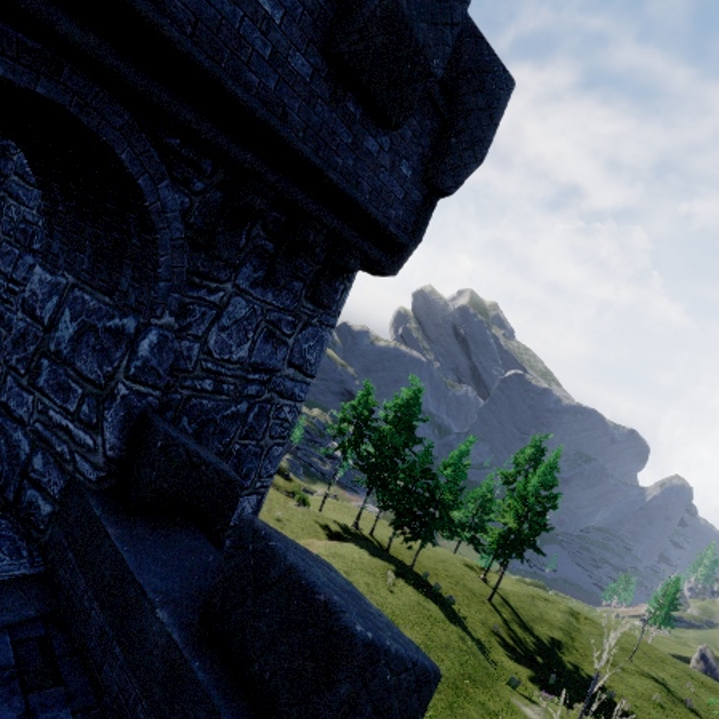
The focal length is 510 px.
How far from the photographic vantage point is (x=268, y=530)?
3569 millimetres

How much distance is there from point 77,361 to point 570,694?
37.1m

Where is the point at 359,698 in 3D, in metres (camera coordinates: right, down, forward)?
(0.00, 1.99, 2.94)

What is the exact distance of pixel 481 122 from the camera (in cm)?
738

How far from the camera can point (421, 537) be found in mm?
35239

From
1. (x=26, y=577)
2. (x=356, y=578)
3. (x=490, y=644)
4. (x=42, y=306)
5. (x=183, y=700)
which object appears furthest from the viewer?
(x=490, y=644)

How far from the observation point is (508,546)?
128 ft

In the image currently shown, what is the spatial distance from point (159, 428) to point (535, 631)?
140 feet

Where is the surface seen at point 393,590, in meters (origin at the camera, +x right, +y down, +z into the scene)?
(1.95, 13.80, 30.23)

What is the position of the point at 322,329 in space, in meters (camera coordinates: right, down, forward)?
(-0.56, -0.43, 7.53)

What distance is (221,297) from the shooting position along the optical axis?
5649 millimetres

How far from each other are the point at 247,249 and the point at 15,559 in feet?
13.1

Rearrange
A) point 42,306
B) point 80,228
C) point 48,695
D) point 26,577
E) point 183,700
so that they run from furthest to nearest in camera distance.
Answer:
point 42,306 → point 80,228 → point 26,577 → point 48,695 → point 183,700

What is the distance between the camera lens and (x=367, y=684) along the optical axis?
116 inches

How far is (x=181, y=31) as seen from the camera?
3.74 metres

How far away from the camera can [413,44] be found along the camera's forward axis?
5.24 meters

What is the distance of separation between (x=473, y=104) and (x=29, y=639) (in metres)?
8.02

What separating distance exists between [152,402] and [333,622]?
10.2 feet

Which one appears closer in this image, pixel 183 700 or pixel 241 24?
pixel 183 700

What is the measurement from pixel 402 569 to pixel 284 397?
30198 mm

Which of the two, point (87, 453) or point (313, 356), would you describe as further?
point (313, 356)

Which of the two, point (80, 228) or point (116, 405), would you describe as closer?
point (116, 405)

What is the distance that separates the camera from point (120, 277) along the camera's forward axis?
201 inches
